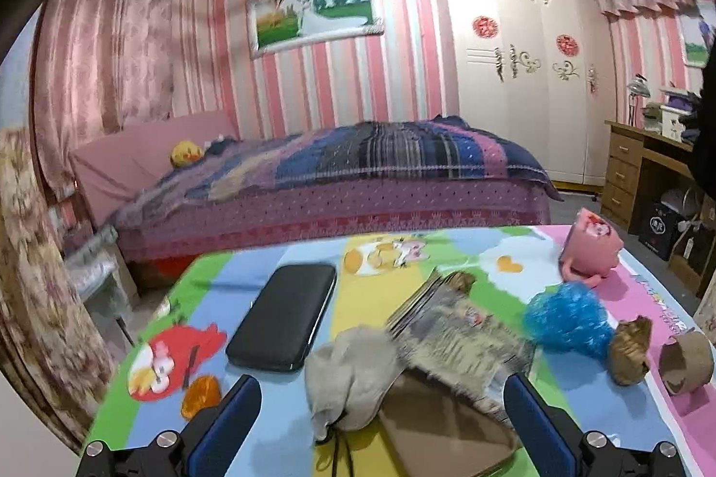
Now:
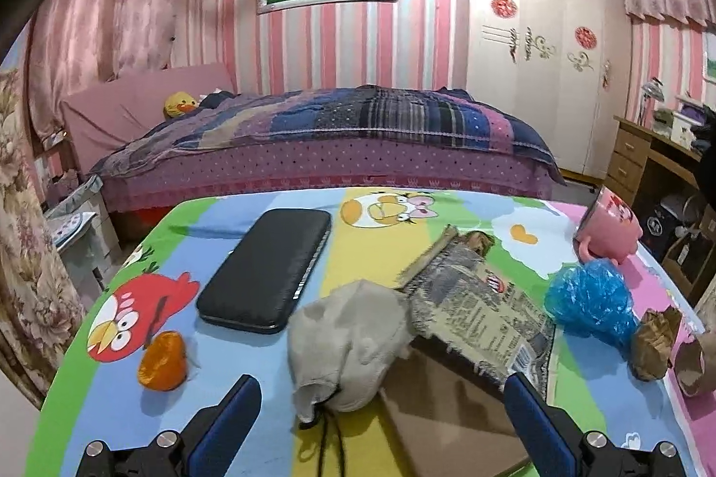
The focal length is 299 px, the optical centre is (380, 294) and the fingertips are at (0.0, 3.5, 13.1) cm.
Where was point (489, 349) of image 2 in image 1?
[467, 373]
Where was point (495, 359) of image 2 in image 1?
[472, 381]
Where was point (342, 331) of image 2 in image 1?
[346, 367]
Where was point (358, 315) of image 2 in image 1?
[358, 353]
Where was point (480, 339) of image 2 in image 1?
[458, 365]
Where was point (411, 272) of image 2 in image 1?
[398, 315]
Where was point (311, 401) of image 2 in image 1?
[324, 423]
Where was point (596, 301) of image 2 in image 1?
[567, 322]
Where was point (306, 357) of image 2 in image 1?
[319, 389]
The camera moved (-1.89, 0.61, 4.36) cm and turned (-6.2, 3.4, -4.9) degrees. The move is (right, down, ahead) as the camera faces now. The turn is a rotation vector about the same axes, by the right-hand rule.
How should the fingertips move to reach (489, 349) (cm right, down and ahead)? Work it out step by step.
In image 1: (467, 373)
Lens distortion: small
Corrected for the turn = (467, 373) rotated by (6.2, -3.4, 4.9) degrees = (441, 344)
Parallax in x = 441 - 489 = -48 px
Pixels from centre = 441 - 380 = 61 px
Depth = (focal length * move right - pixels from centre * move ahead) / parallax = (299 * (-1.89) - 61 * 4.36) / (-48) = (-565.11 - 265.96) / (-48) = -831.07 / (-48) = 17.3 cm
Right of the camera ~ 6.7 cm
Down from the camera ~ 3.4 cm
From the fingertips = (right, down, depth) - fingertips = (6.7, 3.4, 17.3) - (0.0, 3.5, 13.1) = (6.7, -0.1, 4.2) cm
Is that point where the fingertips would close? no
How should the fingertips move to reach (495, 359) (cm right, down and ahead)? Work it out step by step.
In image 1: (472, 381)
Lens distortion: small
Corrected for the turn = (472, 381) rotated by (6.2, -3.4, 4.9) degrees = (445, 352)
Parallax in x = 445 - 495 = -50 px
Pixels from centre = 445 - 380 = 65 px
Depth = (focal length * move right - pixels from centre * move ahead) / parallax = (299 * (-1.89) - 65 * 4.36) / (-50) = (-565.11 - 283.4) / (-50) = -848.51 / (-50) = 17.0 cm
Right of the camera ~ 7.0 cm
Down from the camera ~ 4.0 cm
From the fingertips = (right, down, depth) - fingertips = (7.0, 4.0, 17.0) - (0.0, 3.5, 13.1) = (7.0, 0.5, 3.9) cm
Is that point where the fingertips would close? no
